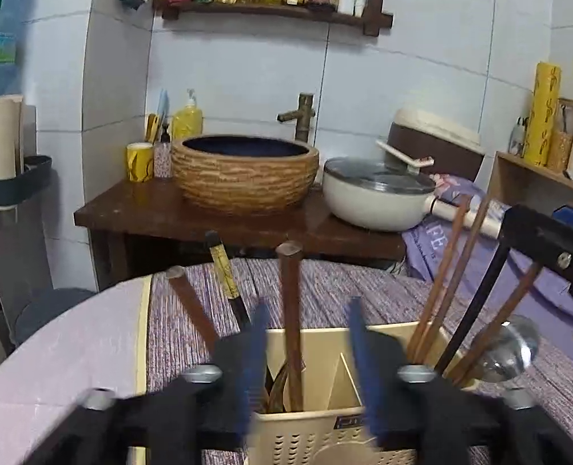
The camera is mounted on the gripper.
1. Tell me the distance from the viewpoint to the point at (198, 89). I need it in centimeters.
Relative to the camera, the point at (198, 89) sits at a depth of 106.9 cm.
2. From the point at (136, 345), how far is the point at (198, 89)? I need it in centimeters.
A straight line from the point at (136, 345) to the point at (198, 89) would be 92.1 cm long.
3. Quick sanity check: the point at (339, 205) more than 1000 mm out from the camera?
No
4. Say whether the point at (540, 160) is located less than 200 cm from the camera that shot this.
Yes
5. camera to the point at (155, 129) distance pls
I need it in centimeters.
The point at (155, 129) sits 104.7 cm from the camera.
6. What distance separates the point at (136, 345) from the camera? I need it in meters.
Seen from the camera, the point at (136, 345) lies at a depth of 0.383 m.
